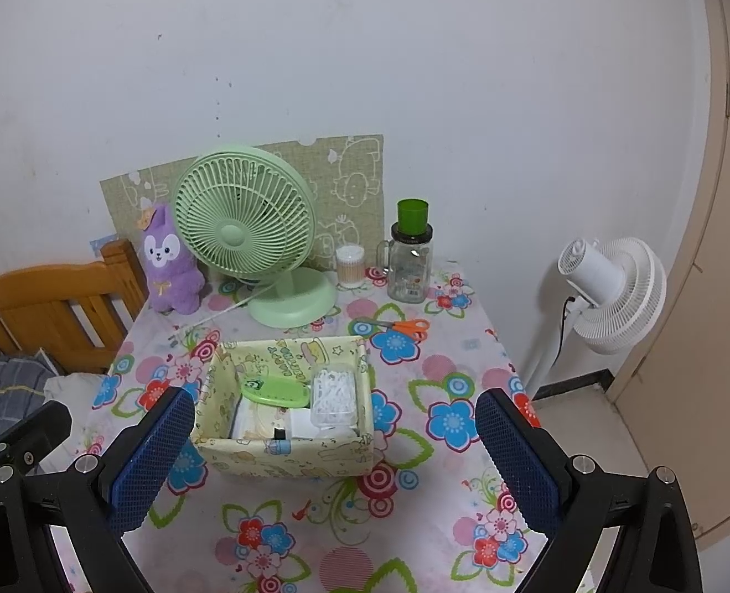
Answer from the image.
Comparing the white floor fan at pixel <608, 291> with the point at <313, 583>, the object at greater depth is the white floor fan at pixel <608, 291>.
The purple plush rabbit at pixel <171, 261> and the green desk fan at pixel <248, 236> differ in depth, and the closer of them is the green desk fan.
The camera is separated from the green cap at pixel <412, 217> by 0.551 m.
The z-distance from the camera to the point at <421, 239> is 0.569 m.
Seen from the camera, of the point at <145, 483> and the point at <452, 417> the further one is the point at <452, 417>.
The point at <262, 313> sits 0.621 m from the camera.
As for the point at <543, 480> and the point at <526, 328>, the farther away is the point at <526, 328>.
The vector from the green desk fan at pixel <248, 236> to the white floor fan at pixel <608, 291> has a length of 0.750 m.
